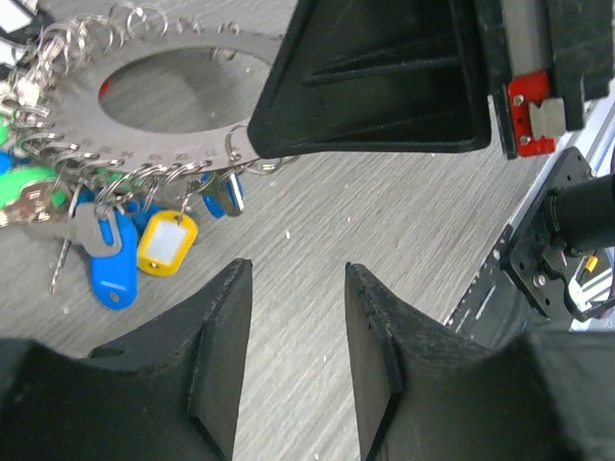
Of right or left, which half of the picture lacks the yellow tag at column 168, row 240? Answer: right
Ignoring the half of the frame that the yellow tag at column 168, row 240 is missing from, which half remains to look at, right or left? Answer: left
